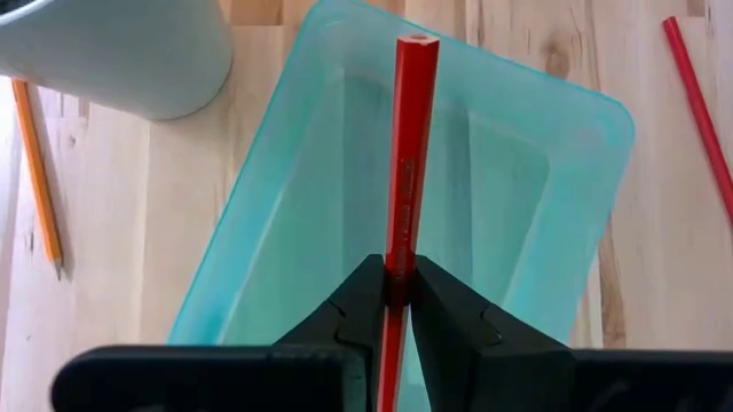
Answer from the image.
Question: does the yellow pencil at (37, 172) fall within 64 centimetres of gripper tips
Answer: yes

Question: Vertical offset of the white pot at (126, 52) w.r.t. gripper axis, gripper frame. Roughly is fine. Write numbers in words.
Answer: seven centimetres up

Question: Is the white pot at (126, 52) located on the left relative to the gripper in this image?
Answer: yes

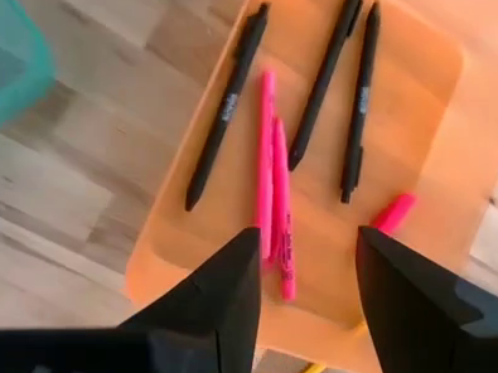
Question: does the pens at (306, 126) fall within 9 centimetres of gripper tips
Answer: no

